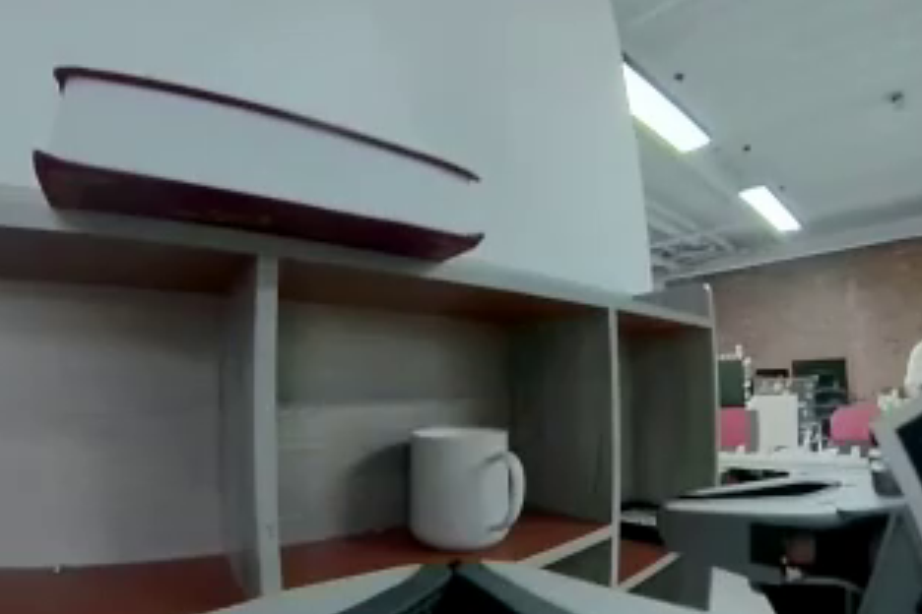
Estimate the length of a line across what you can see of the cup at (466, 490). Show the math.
Real span ≈ 9.2 cm
Edges: (409, 490), (524, 490)
Apparent span = 524 − 409 = 115 px
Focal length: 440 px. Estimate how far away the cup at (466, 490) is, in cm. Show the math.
Distance from the camera = focal length × real span / apparent span = 440 × 9.2 / 115 = 35.2 cm
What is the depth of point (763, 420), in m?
2.16
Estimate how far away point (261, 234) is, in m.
0.22
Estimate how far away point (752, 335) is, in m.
4.29
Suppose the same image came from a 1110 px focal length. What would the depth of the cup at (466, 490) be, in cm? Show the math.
Distance from the camera = focal length × real span / apparent span = 1110 × 9.2 / 115 = 88.8 cm
